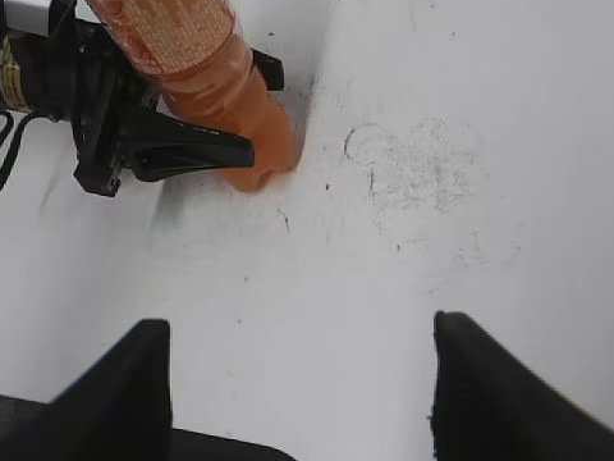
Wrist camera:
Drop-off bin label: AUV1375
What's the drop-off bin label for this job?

AUV1375

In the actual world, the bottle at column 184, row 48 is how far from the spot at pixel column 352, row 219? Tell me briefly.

~15.1 cm

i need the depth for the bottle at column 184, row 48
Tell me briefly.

About 28.2 cm.

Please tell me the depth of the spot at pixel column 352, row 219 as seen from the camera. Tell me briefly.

Roughly 38.4 cm.

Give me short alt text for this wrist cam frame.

Black robot gripper holding an orange object over a scuffed white surface

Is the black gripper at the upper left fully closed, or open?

It's partly open, with its fingers spread around an orange object.

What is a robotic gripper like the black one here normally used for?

It's used to grasp, hold and move objects.

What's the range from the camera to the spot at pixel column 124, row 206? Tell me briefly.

Approximately 43.7 cm.

